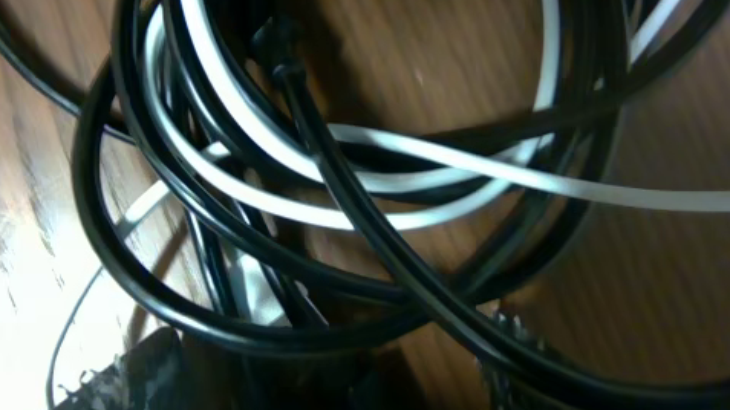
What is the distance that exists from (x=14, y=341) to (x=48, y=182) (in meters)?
0.033

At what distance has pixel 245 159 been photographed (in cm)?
8.9

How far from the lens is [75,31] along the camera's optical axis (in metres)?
0.101

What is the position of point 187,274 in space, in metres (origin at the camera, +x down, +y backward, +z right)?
(0.014, -0.100, -0.037)

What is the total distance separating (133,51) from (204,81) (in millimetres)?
17

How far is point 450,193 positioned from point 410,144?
0.043 ft

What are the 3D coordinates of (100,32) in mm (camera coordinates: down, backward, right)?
(-37, -101, -57)

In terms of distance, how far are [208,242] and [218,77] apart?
0.108 feet

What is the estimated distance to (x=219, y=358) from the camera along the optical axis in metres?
0.099

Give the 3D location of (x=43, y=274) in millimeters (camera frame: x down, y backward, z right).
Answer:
(14, -97, -66)

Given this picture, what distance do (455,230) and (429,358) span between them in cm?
2.7

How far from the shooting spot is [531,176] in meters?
0.086

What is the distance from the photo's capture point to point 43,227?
9.7cm

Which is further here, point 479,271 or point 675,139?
point 675,139

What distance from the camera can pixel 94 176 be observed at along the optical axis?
88mm

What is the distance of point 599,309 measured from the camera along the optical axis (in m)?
0.108

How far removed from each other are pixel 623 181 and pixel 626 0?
0.122 feet

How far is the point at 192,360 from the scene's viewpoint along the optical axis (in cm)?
9.9

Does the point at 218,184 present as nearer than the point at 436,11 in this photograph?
Yes

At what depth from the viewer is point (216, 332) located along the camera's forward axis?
0.271 ft

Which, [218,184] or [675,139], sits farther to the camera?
[675,139]
